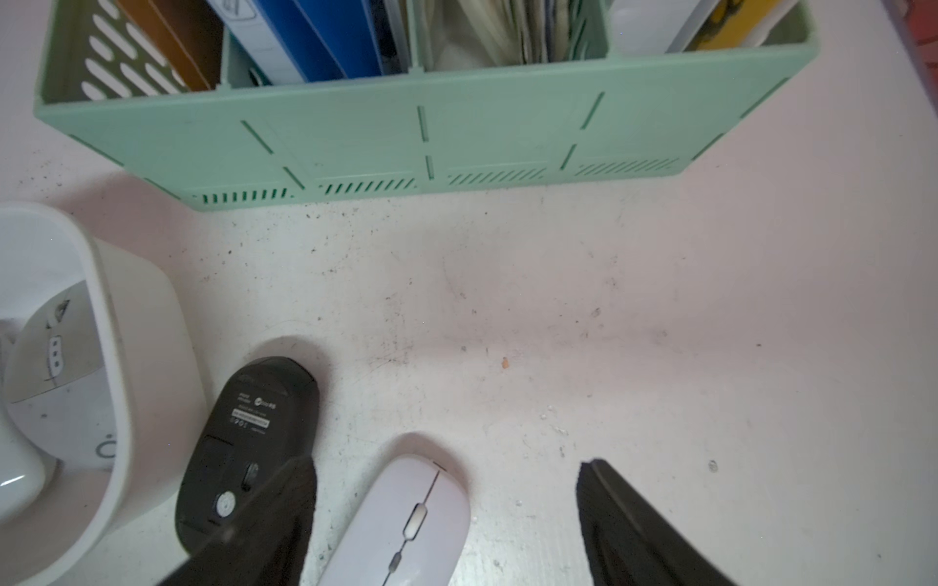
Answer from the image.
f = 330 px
In the picture from the camera on the wrist, what's the up/down difference between the white mouse at (402, 544) and the gripper's direction line?
Answer:
Measured in the wrist cam image, the white mouse at (402, 544)'s vertical distance from the end effector's aim line is 102 millimeters down.
Find the depth of the black mouse at (259, 430).
Answer:
The z-distance from the camera to the black mouse at (259, 430) is 173 millimeters.
What side-to-side motion aligns the claw with the black mouse at (259, 430)?
Answer:
The sideways correction needed to align the end effector with the black mouse at (259, 430) is 103 millimeters to the left.
to get to the mint-green file organizer at (597, 116), which way does the gripper go and how far on each axis
Answer:
In gripper coordinates, the offset from the fingertips to the mint-green file organizer at (597, 116) is 70 millimeters to the right, 88 millimeters up and 118 millimeters forward.
How far should I advance the hand so its fingertips are level with the white mouse at (402, 544)?
Answer:
Measured along the approach axis, the fingertips are short of the white mouse at (402, 544) by 38 millimeters.
How should I move, left or right, to get my gripper in line with the white mouse at (402, 544)?
Answer:
To reach the white mouse at (402, 544), the hand has to go left.
